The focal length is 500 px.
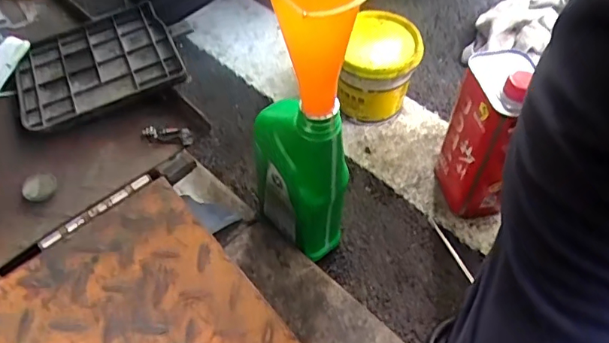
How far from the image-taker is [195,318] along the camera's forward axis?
0.397m

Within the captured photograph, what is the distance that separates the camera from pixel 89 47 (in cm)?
51.4

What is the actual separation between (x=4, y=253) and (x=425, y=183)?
49.0 cm

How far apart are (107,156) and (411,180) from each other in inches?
15.61

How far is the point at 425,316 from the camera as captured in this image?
0.570m

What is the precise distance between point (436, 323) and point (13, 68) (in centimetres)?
51.9

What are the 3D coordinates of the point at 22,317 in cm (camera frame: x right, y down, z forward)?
(-20.9, 10.8, 37.3)

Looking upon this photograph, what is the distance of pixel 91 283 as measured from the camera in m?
0.393

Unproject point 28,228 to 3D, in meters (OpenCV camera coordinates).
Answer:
(-0.222, 0.046, 0.405)

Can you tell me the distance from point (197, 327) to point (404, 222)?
33.2 cm

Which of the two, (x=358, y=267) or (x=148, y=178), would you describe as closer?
(x=148, y=178)

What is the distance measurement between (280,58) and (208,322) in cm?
54.0

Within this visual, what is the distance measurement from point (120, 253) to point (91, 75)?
0.189 metres

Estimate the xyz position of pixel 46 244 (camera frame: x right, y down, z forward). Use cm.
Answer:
(-20.3, 5.7, 39.7)

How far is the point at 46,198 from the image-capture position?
1.367ft

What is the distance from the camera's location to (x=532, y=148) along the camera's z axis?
0.199 m

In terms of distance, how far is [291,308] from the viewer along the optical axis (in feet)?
1.732

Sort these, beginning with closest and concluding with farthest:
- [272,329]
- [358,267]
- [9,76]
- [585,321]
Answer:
[585,321], [272,329], [9,76], [358,267]

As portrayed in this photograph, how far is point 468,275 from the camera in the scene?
1.965 ft

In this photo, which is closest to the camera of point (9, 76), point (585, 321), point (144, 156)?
point (585, 321)

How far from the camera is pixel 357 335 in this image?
0.510 meters

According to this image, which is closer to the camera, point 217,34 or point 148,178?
point 148,178

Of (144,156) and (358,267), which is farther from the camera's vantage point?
(358,267)
